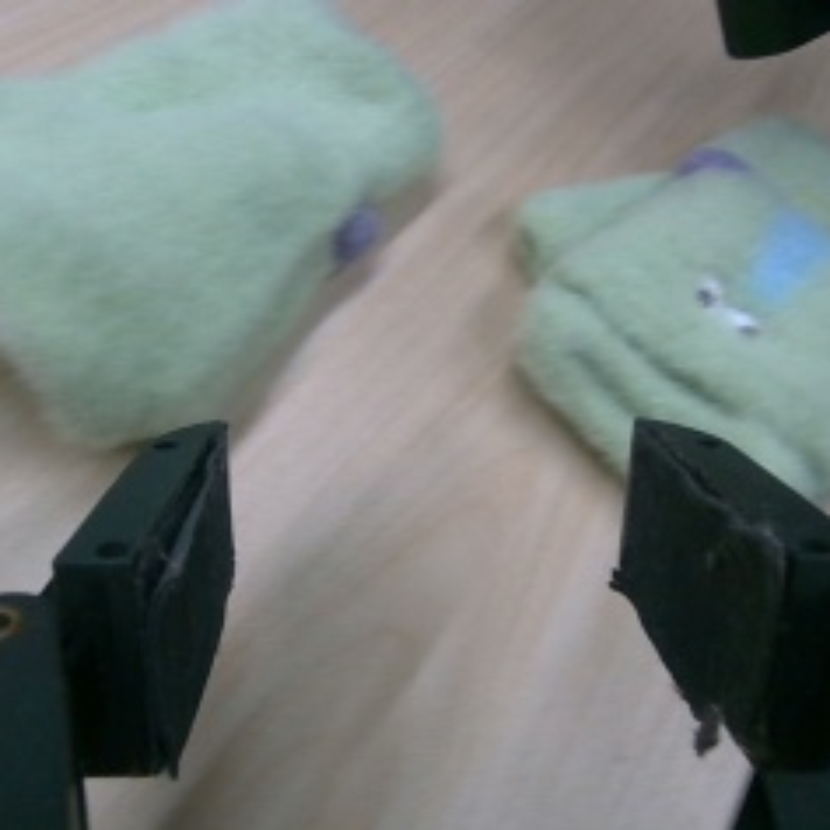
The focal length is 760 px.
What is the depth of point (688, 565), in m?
0.083
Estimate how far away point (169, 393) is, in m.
0.120
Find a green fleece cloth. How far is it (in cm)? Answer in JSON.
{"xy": [127, 211], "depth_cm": 12.5}
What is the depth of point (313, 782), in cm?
11.7
